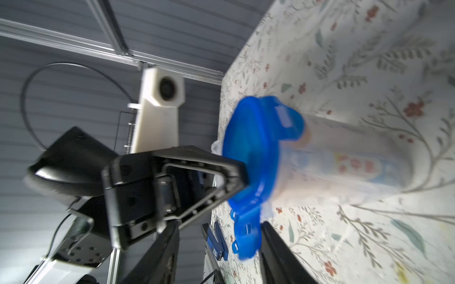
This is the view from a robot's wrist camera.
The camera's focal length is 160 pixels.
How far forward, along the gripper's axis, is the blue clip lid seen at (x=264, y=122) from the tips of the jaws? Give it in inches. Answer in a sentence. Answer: To be level with the blue clip lid seen at (x=264, y=122), the gripper must still advance 1.2 in.
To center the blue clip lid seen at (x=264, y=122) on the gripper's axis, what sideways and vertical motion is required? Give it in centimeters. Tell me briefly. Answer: Go 2.6 cm right and 5.2 cm up.
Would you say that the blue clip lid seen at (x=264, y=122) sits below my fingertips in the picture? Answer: No.
